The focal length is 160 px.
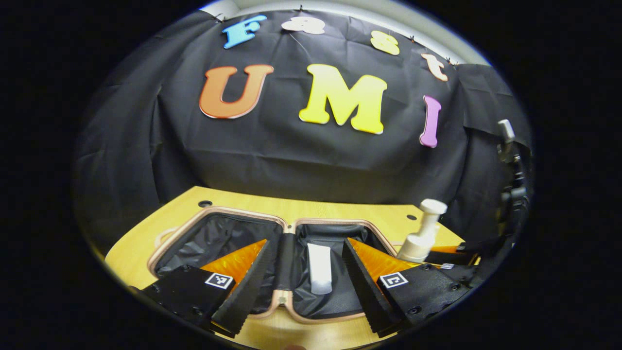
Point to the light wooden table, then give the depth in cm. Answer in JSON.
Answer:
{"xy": [340, 208], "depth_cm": 58.3}

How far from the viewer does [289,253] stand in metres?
0.23

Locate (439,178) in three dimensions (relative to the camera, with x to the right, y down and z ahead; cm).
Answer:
(72.2, 0.7, 63.9)

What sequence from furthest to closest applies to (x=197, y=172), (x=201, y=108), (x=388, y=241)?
(x=197, y=172)
(x=201, y=108)
(x=388, y=241)

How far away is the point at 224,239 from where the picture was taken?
261 millimetres

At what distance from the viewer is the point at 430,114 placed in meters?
0.54

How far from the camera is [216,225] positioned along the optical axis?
29.3 centimetres

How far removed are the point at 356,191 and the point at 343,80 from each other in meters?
0.52

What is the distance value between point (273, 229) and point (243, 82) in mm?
601

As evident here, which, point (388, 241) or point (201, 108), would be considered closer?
point (388, 241)

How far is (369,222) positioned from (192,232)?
42.8cm

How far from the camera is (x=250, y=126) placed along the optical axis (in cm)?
50.7

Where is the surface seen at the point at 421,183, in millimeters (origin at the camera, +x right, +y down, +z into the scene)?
(568, 41, 641)

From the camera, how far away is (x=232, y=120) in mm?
491

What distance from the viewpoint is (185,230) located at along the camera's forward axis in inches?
8.68

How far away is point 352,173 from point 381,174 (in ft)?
0.45

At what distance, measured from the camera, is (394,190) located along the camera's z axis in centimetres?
63.9
